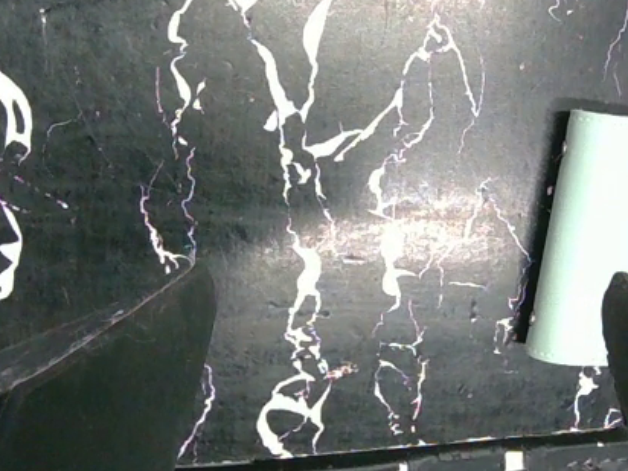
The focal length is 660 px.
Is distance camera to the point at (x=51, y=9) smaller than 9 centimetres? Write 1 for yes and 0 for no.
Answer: 0
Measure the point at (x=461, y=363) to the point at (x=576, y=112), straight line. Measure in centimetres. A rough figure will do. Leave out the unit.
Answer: 12
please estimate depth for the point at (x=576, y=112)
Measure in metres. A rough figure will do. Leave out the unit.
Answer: 0.25
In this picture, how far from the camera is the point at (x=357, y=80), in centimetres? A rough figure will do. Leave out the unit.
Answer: 24
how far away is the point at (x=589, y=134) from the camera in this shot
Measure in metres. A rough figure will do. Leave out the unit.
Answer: 0.24
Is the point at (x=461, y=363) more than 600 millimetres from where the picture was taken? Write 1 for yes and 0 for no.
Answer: 0
